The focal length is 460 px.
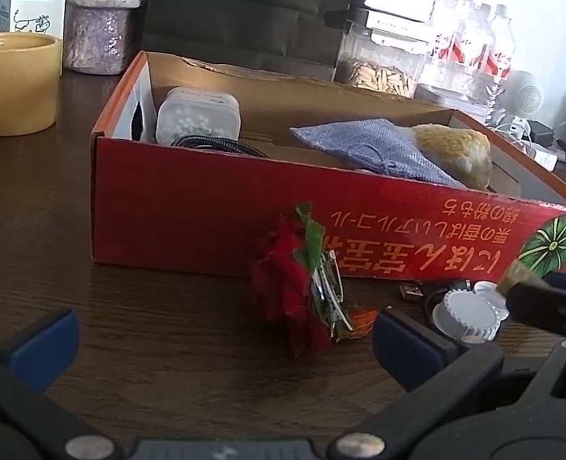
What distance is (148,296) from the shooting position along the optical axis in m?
0.218

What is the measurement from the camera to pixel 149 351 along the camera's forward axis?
18.8cm

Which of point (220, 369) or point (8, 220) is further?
point (8, 220)

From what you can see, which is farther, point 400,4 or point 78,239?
point 400,4

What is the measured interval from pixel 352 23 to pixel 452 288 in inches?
15.94

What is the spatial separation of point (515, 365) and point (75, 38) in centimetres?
60.9

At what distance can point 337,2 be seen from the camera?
0.534 m

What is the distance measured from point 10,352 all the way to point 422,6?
1.964 feet

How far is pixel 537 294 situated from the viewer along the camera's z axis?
0.582 ft

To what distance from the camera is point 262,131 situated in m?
0.433

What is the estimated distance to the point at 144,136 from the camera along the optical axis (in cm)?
32.9

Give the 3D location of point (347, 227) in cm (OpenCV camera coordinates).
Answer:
(3.3, -0.1, 23.6)

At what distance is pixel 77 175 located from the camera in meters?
0.304

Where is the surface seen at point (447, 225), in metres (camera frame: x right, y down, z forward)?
(0.093, -0.002, 0.249)

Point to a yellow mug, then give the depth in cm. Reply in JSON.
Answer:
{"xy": [10, 84], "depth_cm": 30.8}

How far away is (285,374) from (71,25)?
536 mm

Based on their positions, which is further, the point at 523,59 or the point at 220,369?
the point at 523,59

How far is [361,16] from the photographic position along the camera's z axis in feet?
1.705

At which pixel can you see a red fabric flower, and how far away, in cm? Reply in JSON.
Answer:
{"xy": [295, 282], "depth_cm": 18.8}
